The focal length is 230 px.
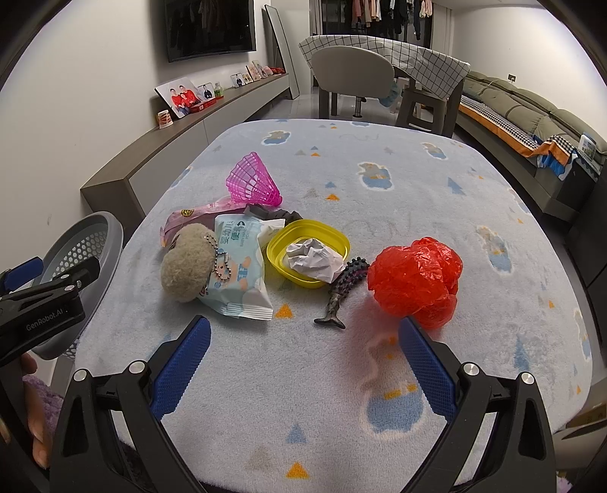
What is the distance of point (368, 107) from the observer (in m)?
2.324

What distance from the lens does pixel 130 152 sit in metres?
0.678

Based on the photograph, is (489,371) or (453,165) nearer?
(489,371)

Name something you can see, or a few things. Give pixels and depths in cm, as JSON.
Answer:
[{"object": "counter", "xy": [417, 182], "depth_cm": 33.2}, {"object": "yellow lid", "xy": [281, 243], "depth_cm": 23.3}]

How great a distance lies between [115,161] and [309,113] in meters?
2.002

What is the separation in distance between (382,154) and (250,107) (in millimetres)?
1418

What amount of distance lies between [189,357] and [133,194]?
73.8 centimetres

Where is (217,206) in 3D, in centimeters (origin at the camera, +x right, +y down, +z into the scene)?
(-9.9, -6.0, 24.7)

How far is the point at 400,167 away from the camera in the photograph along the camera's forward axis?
0.363 meters

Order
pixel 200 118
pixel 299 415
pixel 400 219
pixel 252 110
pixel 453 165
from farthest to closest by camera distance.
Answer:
1. pixel 252 110
2. pixel 200 118
3. pixel 453 165
4. pixel 400 219
5. pixel 299 415

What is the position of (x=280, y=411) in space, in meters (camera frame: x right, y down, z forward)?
(-0.018, 0.111, 0.143)

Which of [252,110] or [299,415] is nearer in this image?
[299,415]

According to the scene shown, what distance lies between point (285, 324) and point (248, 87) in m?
1.907

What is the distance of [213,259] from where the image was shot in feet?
0.617

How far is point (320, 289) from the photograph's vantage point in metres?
0.212

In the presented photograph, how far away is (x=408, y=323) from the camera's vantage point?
10.5cm

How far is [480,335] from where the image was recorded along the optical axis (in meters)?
0.169

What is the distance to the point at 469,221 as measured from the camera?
0.273 metres
